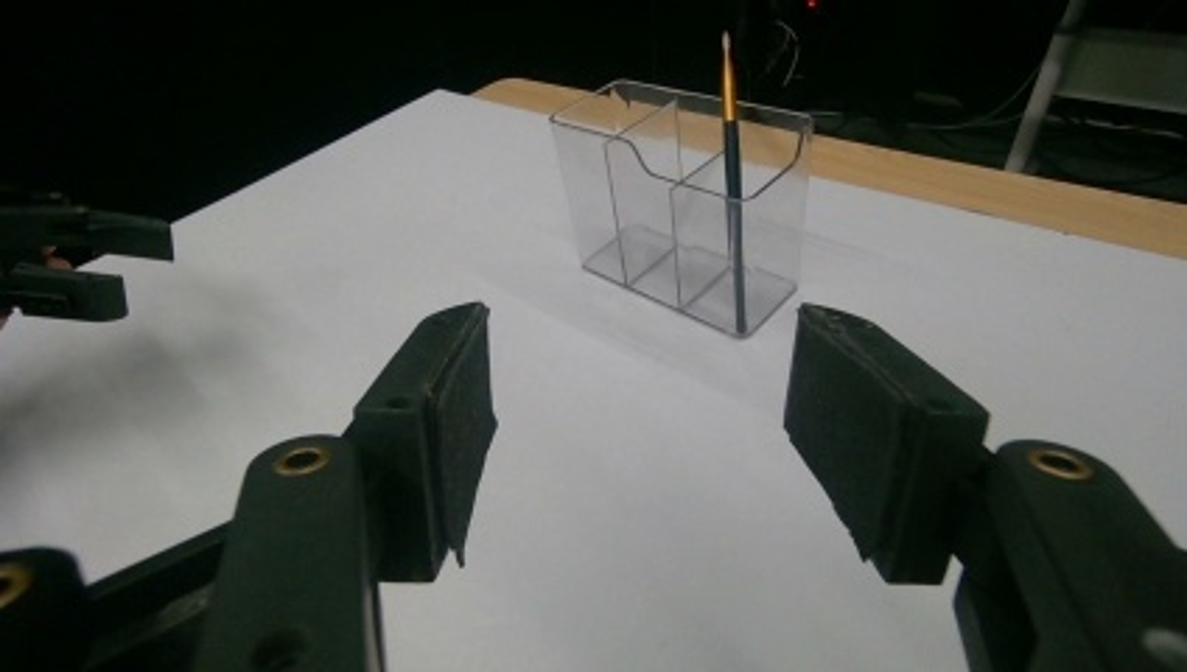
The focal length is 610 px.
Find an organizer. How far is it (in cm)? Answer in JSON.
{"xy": [636, 133], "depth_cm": 32.3}
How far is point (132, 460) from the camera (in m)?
0.332
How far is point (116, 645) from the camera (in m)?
0.060
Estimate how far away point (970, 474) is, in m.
0.073
